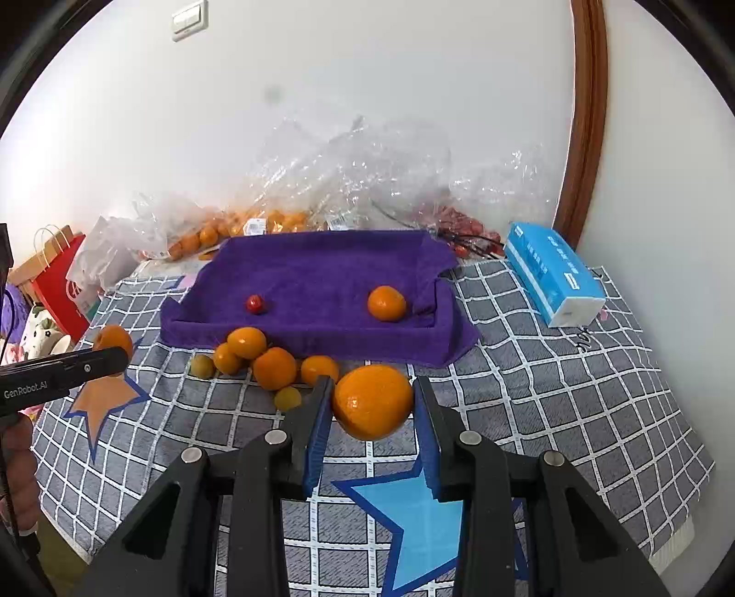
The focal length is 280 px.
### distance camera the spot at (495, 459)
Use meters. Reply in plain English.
The spot at (495, 459) has a depth from the camera of 0.066 m.

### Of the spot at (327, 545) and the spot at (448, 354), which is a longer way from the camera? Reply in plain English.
Between the spot at (327, 545) and the spot at (448, 354), the more distant from the lens is the spot at (448, 354).

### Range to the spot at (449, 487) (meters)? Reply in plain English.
Seen from the camera, the spot at (449, 487) lies at a depth of 0.064 m.

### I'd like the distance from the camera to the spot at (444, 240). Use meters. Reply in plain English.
Measured from the camera, the spot at (444, 240) is 0.420 m away.

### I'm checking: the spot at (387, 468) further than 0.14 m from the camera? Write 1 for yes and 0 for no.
1

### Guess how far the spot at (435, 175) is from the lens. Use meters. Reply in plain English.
The spot at (435, 175) lies at roughly 0.354 m from the camera.

